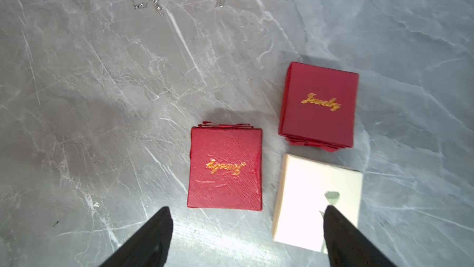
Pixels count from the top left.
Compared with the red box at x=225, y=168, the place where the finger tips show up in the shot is lower.
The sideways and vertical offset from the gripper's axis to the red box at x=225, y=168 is 27 millimetres left and 55 millimetres down.
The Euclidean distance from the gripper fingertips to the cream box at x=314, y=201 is 131 millimetres.
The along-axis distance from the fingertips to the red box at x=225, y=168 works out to 94 millimetres.
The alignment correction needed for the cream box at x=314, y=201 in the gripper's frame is 73 millimetres right and 80 millimetres down.
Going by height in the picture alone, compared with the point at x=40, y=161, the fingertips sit lower.
